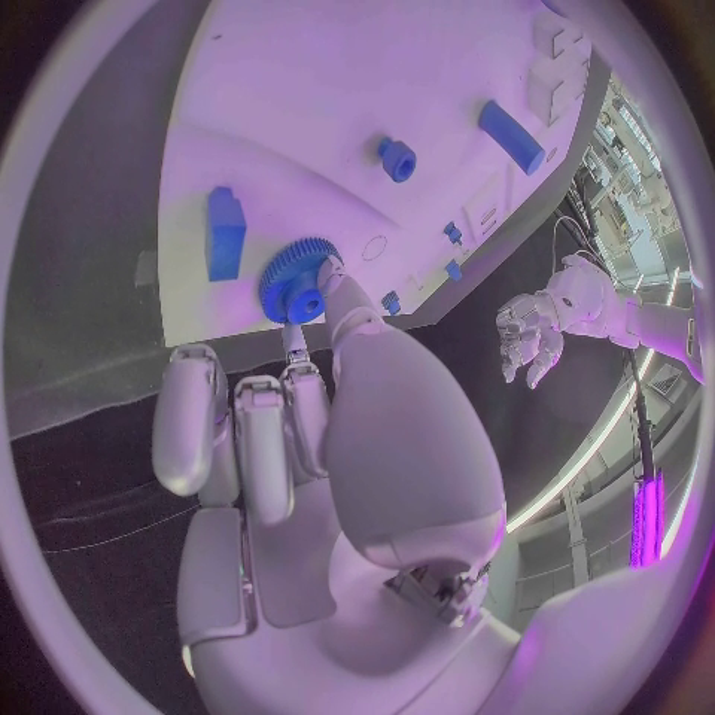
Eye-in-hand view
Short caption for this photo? Robot hand gripping a blue gear
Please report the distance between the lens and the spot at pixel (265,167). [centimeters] 6.5
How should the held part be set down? Gently, lying flat on its face
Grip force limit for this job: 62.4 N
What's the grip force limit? 62.4 N
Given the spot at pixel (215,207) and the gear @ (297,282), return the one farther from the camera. gear @ (297,282)
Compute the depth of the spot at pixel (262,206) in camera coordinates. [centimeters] 7.9
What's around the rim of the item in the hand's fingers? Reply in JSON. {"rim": "ridged teeth"}
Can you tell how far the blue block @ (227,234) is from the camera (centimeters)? 5.5
